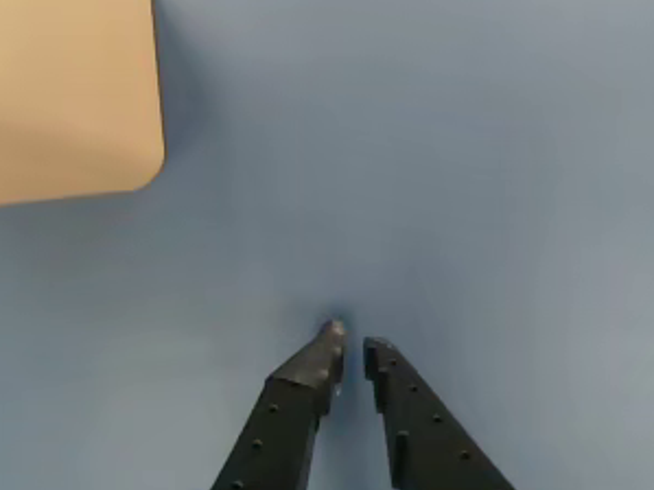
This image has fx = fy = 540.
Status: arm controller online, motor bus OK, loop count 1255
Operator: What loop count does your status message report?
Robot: The reported loop count is 1255.
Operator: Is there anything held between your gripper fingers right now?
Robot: No, nothing visible.
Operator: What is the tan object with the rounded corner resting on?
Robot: The tan object is on a plain blue-grey surface.
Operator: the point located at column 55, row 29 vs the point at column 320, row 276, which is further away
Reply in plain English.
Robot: The farther one is the point at column 320, row 276.
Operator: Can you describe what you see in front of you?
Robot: I see a mostly empty, smooth blue-grey surface. A flat-looking tan object with a rounded corner comes into view at the top left, and the two dark fingers of my gripper reach in from the bottom.
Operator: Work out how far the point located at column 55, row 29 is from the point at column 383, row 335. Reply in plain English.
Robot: The distance is about 118 mm.
